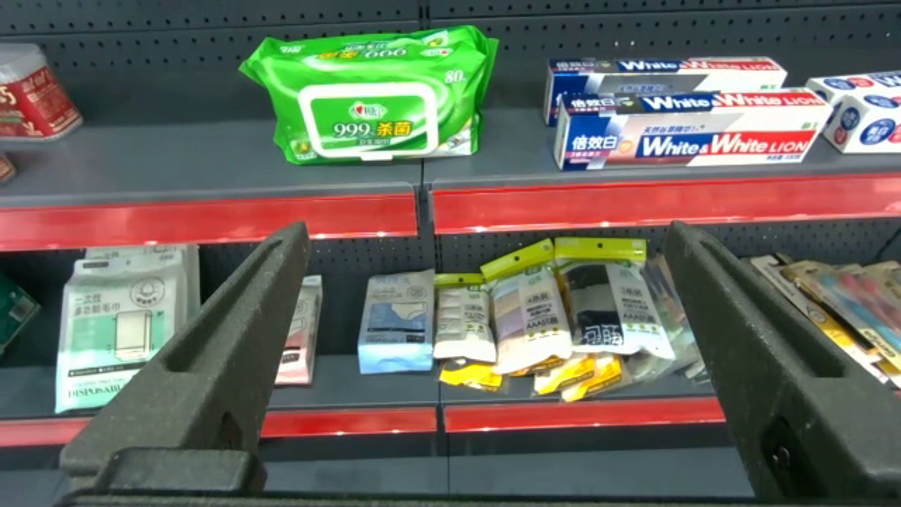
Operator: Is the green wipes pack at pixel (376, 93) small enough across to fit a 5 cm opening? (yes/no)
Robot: No
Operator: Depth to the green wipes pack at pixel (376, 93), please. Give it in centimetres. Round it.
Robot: 39 cm
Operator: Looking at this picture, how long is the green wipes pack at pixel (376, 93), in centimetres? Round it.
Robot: 18 cm
